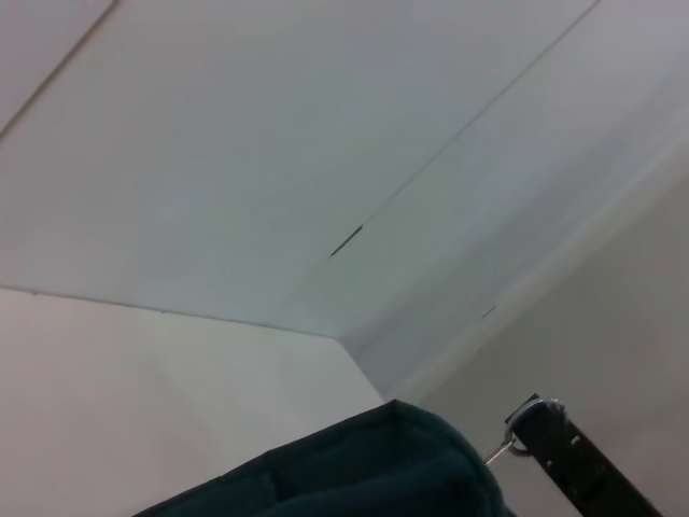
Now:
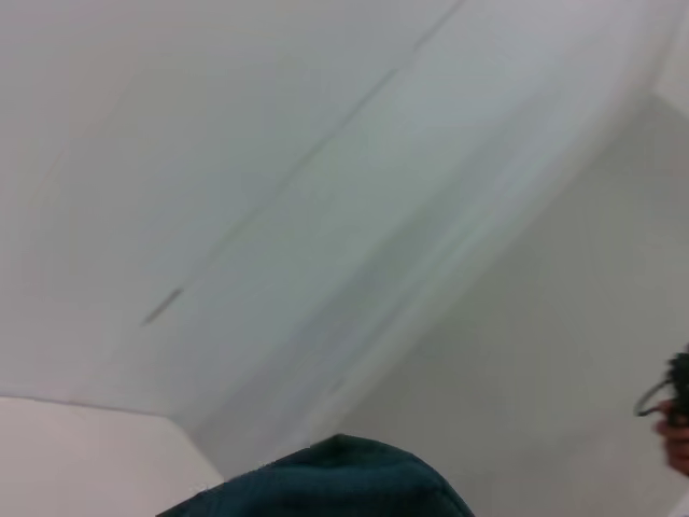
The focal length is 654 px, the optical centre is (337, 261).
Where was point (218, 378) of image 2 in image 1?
[379, 307]
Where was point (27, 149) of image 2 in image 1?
[249, 122]
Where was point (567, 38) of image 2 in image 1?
out of view
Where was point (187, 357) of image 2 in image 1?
[356, 289]
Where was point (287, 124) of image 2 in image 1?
[468, 79]
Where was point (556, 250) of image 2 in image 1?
out of view
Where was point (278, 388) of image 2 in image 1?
[430, 316]
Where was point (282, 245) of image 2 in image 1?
[449, 189]
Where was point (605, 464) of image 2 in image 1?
out of view
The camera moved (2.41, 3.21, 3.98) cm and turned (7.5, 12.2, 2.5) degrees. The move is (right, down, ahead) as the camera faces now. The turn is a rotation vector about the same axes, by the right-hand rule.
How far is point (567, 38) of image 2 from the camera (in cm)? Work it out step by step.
In image 1: out of view, so can't triangulate
Estimated depth: about 91.2 cm
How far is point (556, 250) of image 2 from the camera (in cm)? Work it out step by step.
In image 1: out of view, so can't triangulate
Estimated depth: about 170.4 cm
